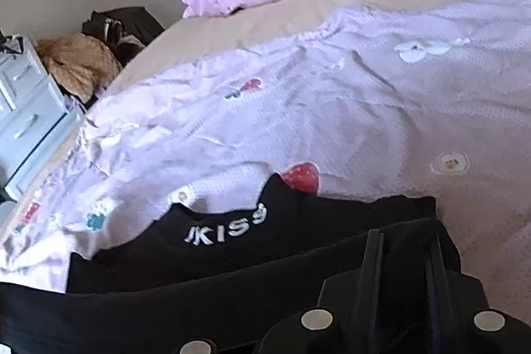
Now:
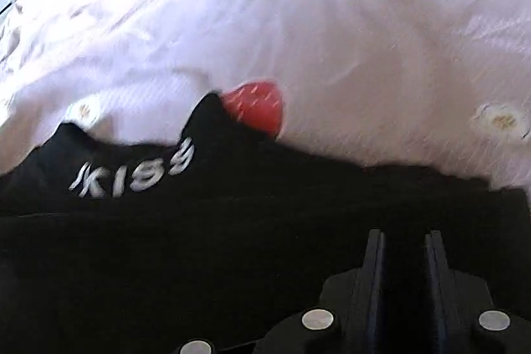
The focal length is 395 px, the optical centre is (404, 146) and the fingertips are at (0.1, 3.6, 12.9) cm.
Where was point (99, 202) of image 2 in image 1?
[209, 247]
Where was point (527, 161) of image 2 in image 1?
[463, 185]
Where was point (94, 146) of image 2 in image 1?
[197, 216]
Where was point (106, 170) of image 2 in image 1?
[210, 228]
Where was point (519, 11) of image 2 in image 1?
[470, 82]
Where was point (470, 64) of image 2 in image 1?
[433, 129]
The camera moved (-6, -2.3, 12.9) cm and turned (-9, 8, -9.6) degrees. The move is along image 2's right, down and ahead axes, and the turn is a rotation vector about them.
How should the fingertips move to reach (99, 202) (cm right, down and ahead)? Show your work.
Match in image 1: (209, 247)
Lens distortion: large, but it mostly cancels out here
With the camera's turn undone = (209, 247) rotated by (9, -8, 9.6) degrees = (130, 148)
Parallax in y = 148 - 202 = -54 px
Pixels from centre = 148 - 146 = 2 px
Depth = (focal length * move down - pixels from centre * move ahead) / parallax = (395 * (-2.3) - 2 * 12.9) / (-54) = (-908.5 - 25.8) / (-54) = -934.3 / (-54) = 17.3 cm
Right of the camera ≈ -17.4 cm
Down from the camera ≈ 3.2 cm
From the fingertips = (right, down, depth) - fingertips = (-17.4, 3.2, 17.3) - (0.1, 3.6, 12.9) = (-17.5, -0.4, 4.4) cm
Between the fingers? no
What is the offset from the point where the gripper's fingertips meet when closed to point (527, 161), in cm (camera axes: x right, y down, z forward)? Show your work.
Match in image 1: (463, 185)
Lens distortion: small
With the camera's turn undone = (463, 185) rotated by (9, -8, 9.6) degrees = (405, 127)
Parallax in x = 405 - 527 = -122 px
Pixels from centre = 405 - 404 = 1 px
Depth = (focal length * move right - pixels from centre * move ahead) / parallax = (395 * (-6) - 1 * 12.9) / (-122) = (-2370 - 12.9) / (-122) = -2382.9 / (-122) = 19.5 cm
Right of the camera ≈ 6.3 cm
Down from the camera ≈ 0.8 cm
From the fingertips = (right, down, depth) - fingertips = (6.3, 0.8, 19.5) - (0.1, 3.6, 12.9) = (6.2, -2.8, 6.6) cm
Between the fingers? no
